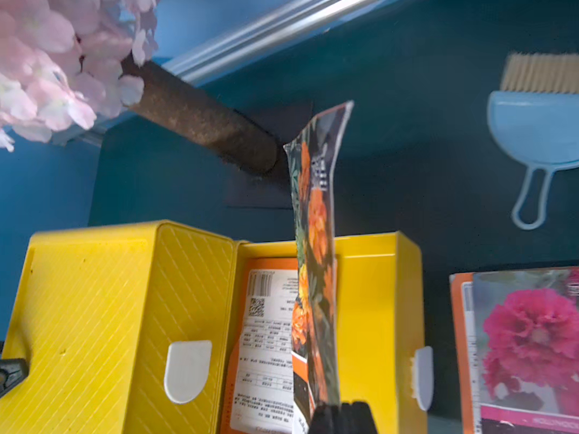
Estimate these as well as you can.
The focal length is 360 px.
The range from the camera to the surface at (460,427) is 12.0 inches.
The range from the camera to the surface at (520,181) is 12.6 inches.
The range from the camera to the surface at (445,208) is 14.1 inches.
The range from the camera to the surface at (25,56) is 9.5 inches.
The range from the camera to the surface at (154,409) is 9.4 inches.
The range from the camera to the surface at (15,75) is 9.7 inches.
